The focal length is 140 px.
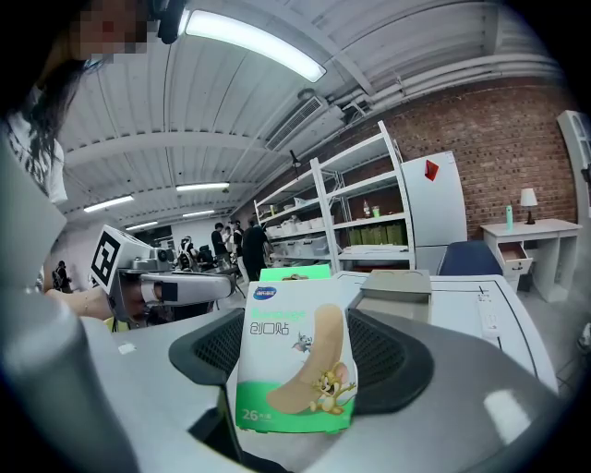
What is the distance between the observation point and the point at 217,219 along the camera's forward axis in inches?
206.01

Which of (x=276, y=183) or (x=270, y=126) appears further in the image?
(x=276, y=183)

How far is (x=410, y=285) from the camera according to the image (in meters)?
0.38

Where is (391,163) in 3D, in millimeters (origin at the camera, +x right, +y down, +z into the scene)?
(1335, -1047, 1591)

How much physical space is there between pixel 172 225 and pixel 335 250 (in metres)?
5.88

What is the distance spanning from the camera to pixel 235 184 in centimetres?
381.9

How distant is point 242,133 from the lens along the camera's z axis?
76.86 inches

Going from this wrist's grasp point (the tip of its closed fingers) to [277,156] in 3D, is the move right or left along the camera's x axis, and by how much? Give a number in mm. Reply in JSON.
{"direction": "left", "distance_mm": 413}

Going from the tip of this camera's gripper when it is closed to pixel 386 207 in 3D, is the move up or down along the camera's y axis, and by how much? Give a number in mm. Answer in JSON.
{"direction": "up", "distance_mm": 511}

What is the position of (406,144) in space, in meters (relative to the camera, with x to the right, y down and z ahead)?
(1.480, -1.255, 1.353)

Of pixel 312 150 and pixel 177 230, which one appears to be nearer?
pixel 312 150

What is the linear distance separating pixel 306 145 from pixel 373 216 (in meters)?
1.75

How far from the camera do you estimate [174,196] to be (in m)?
3.21

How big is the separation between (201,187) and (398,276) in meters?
3.66

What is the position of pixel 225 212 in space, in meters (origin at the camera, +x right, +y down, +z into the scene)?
(-2.873, -1.073, 5.375)

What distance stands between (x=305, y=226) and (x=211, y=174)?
8.802 ft

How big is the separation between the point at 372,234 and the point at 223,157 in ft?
10.00

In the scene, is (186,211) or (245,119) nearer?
(245,119)

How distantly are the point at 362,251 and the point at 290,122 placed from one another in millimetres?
2069

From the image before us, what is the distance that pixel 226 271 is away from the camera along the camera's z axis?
2.32 meters

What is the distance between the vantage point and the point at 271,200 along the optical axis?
3.09 metres

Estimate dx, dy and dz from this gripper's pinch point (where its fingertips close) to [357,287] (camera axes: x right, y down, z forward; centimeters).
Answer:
(28.3, 16.3, 46.4)

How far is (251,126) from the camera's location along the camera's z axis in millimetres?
1837

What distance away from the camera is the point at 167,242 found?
4.31 metres

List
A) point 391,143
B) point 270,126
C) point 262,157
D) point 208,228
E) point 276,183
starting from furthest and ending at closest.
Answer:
1. point 208,228
2. point 276,183
3. point 262,157
4. point 270,126
5. point 391,143

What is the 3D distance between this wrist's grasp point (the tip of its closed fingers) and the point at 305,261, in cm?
248.1

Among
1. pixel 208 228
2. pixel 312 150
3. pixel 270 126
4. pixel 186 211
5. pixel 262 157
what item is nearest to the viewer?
pixel 270 126
